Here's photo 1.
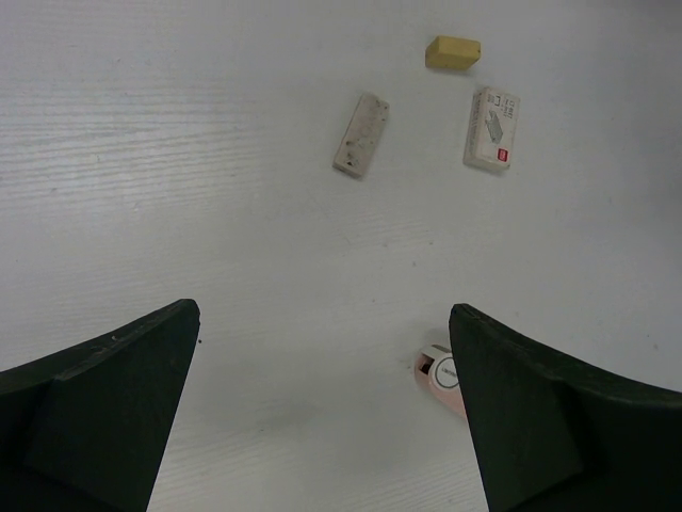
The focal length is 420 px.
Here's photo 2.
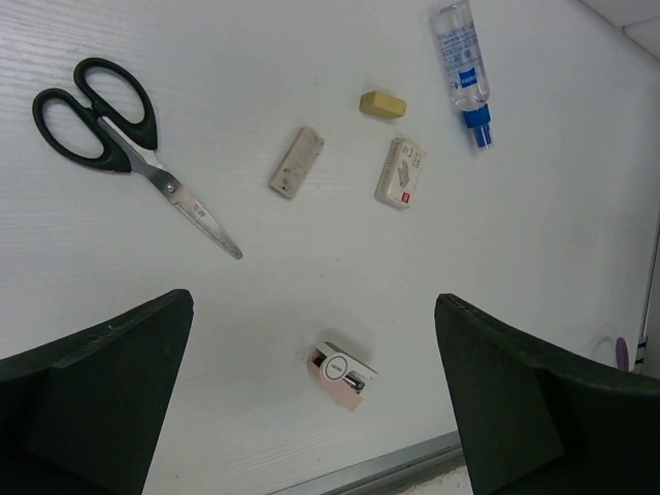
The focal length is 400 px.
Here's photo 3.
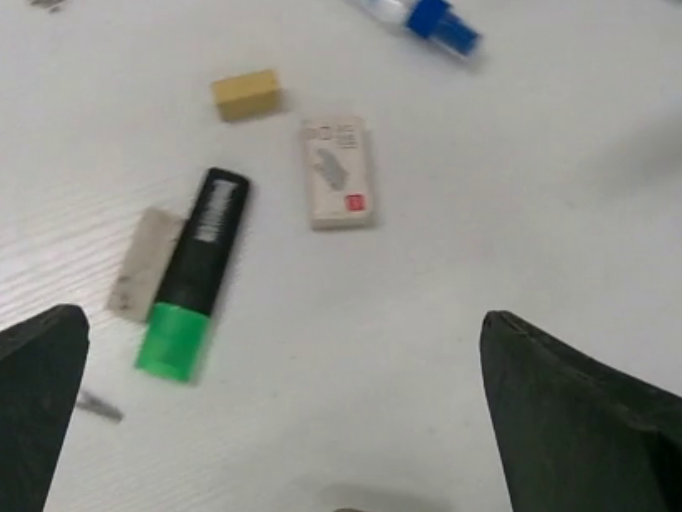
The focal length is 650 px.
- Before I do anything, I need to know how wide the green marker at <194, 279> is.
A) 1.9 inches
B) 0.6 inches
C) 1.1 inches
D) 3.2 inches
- C
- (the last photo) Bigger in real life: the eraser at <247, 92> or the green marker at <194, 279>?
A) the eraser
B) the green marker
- B
